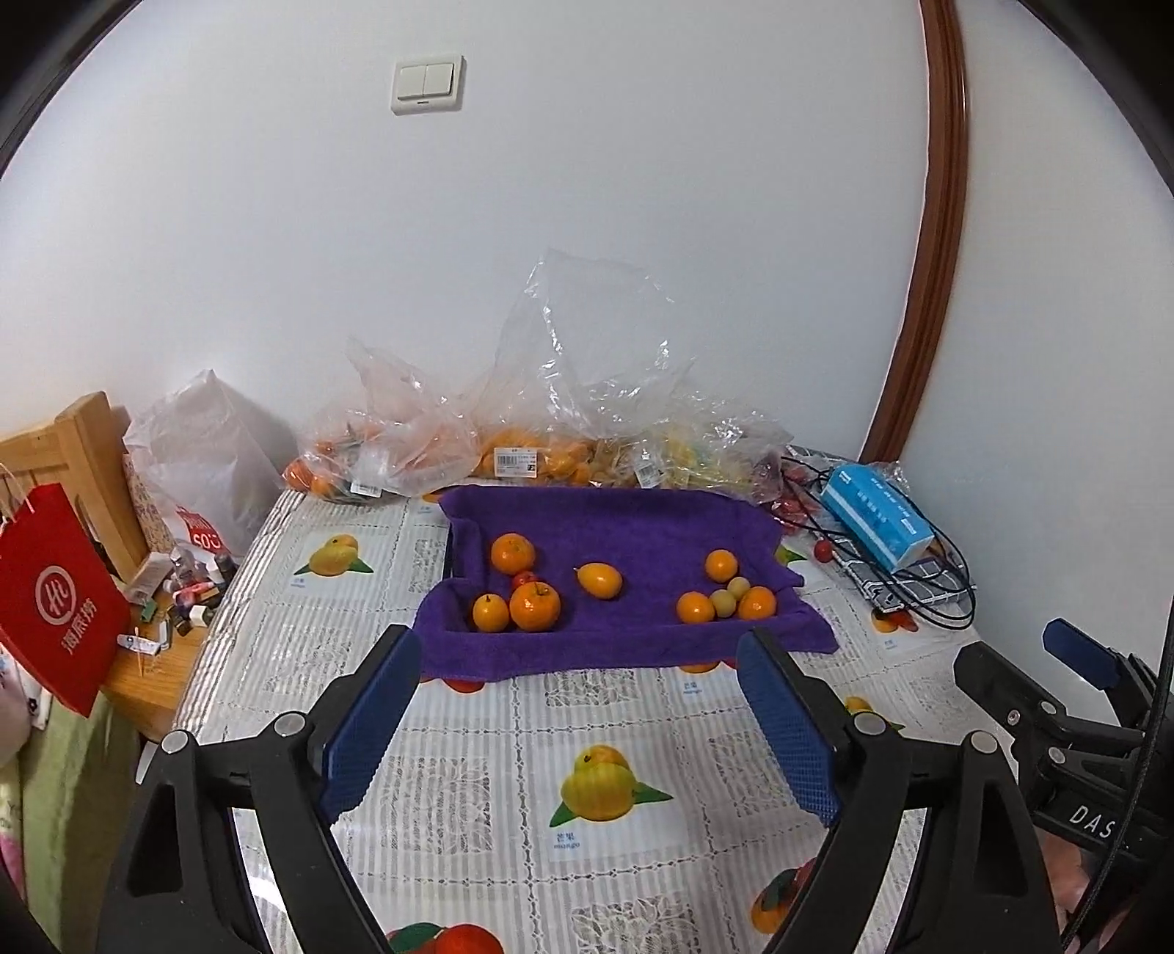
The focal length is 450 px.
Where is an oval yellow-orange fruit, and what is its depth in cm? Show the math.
Location: (600, 579)
Edges: (578, 569), (620, 590)
Size in the image = sqrt((620 - 578)^2 + (590 - 569)^2) = 47 px
True size ≈ 4.4 cm
Depth = focal length * true size / size in the image = 450 * 4.4 / 47 = 42.1 cm
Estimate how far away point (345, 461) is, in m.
0.47
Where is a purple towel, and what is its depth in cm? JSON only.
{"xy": [630, 528], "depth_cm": 51.5}
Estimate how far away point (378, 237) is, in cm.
46.6
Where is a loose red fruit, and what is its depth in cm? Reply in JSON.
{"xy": [822, 549], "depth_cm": 50.1}
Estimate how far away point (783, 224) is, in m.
0.51
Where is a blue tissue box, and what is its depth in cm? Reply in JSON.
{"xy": [876, 516], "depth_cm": 48.9}
